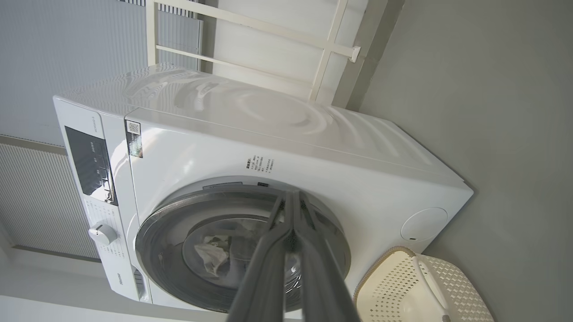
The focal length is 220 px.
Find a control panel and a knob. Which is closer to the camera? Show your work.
Control panel: at (89, 161), depth: about 37.9 cm
Knob: at (102, 233), depth: about 45.2 cm
Compare the depths: 37.9 < 45.2
Answer: control panel
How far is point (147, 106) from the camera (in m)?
0.385
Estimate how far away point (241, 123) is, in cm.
41.2
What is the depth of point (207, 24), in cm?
94.5
